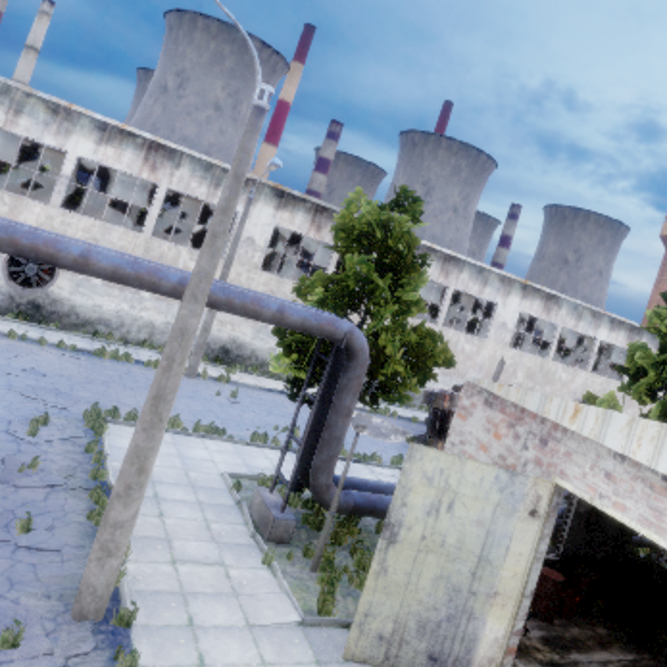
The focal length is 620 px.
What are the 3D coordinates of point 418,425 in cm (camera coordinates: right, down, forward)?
(483, 493, 3397)

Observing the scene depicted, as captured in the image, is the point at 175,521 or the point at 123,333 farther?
the point at 123,333

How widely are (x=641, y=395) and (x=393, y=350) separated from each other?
12.5 metres

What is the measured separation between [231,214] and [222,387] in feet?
64.6

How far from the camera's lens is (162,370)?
10.3 m

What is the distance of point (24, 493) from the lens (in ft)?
46.8

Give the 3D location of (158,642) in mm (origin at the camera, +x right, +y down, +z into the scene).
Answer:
(-2618, 4767, 10649)

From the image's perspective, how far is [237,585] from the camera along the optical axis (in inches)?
509

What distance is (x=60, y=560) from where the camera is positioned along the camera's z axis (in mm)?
12186

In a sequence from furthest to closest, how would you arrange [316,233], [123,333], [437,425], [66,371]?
[316,233]
[123,333]
[437,425]
[66,371]

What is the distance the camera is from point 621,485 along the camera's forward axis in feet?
32.2

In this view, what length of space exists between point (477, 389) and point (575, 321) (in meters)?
32.5

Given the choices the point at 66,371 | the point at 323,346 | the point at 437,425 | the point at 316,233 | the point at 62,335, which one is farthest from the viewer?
the point at 316,233

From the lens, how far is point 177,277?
13.2 metres

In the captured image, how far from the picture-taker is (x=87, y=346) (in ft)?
95.6

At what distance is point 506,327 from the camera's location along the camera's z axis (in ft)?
133

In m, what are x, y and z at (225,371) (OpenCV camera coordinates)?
(-5.17, 1.79, 32.39)

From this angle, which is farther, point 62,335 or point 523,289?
point 523,289

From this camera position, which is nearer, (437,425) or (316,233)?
(437,425)

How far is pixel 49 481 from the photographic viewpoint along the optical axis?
1512cm

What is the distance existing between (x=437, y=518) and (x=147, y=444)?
5.01 metres

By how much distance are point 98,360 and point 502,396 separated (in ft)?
64.8

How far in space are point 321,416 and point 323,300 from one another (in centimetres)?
314
